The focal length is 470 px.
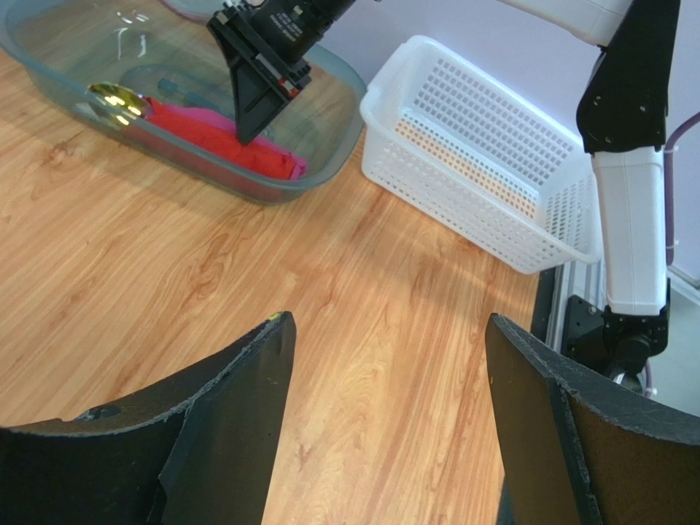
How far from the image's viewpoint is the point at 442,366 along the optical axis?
0.523 meters

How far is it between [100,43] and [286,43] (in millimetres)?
292

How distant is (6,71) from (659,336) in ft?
2.426

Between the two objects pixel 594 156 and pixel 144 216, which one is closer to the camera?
pixel 594 156

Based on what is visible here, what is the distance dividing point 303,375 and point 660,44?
0.400 meters

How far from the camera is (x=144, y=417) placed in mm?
73

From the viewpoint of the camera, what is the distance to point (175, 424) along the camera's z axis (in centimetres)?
7.0

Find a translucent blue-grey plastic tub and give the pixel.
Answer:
(324,165)

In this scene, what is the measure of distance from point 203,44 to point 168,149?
0.227 m

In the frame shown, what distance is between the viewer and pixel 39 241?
1.458 ft

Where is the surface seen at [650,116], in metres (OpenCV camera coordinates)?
(0.230, -0.112, 0.341)

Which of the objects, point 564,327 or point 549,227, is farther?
point 549,227

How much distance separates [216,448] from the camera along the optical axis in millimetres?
85

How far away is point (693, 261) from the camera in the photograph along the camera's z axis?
2.534ft

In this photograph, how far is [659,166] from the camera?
1.229ft

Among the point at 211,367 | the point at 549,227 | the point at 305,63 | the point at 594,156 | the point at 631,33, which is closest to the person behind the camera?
the point at 211,367

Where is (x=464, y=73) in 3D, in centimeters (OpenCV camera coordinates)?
(17.1, -28.2, 69.4)

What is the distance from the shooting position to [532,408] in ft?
0.315
